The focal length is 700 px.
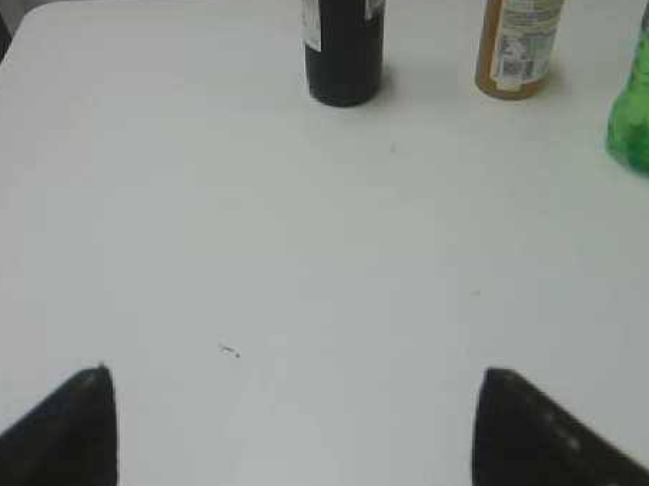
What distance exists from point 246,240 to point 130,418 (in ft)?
0.443

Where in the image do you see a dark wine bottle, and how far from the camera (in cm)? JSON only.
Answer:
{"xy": [343, 6], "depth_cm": 47.3}

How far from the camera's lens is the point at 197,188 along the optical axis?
48.2cm

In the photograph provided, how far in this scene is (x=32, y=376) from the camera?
386 mm

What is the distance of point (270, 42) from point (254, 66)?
0.036 metres

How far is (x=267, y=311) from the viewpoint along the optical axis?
0.411 meters

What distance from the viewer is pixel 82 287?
0.427 m

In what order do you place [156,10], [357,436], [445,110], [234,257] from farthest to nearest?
[156,10], [445,110], [234,257], [357,436]

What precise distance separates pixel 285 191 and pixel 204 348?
131mm

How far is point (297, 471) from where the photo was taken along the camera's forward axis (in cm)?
34.8

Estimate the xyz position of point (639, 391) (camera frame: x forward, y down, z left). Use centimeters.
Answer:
(36.7, 7.5, -15.8)

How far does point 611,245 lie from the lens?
43.0 cm

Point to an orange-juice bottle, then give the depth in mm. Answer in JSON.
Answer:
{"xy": [525, 6], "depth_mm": 465}

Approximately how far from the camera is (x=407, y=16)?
2.003ft

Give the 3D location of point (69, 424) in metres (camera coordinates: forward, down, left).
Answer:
(0.095, 0.025, 0.035)

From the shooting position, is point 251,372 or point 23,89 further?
point 23,89

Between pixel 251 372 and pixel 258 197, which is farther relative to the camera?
pixel 258 197

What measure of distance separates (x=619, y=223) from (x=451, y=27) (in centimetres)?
23.9

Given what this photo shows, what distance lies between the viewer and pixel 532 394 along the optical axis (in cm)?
11.0
